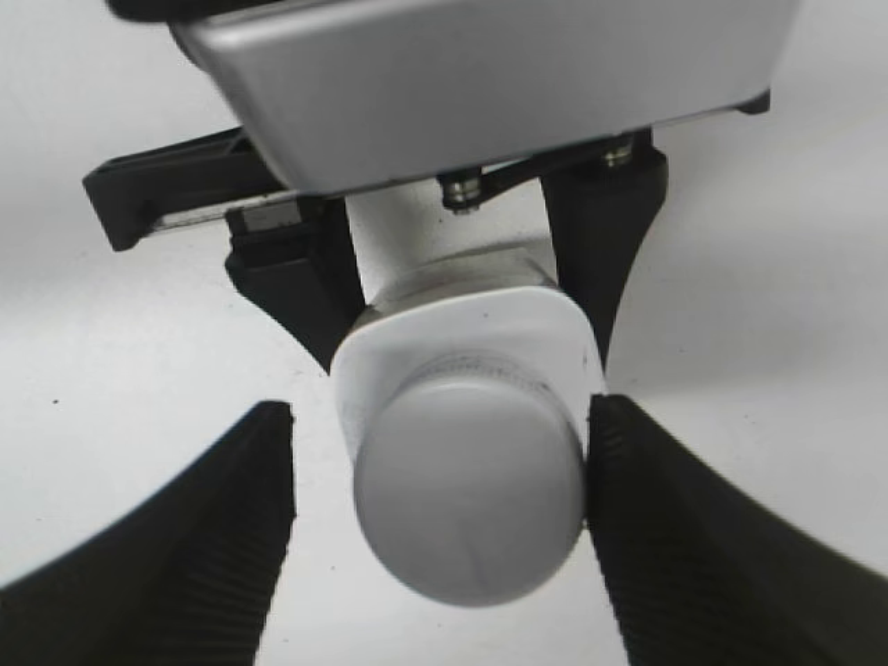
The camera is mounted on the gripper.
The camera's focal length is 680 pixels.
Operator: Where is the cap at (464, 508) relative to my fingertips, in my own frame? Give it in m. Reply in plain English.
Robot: Move 0.00 metres to the right, 0.00 metres down and 0.01 metres back.
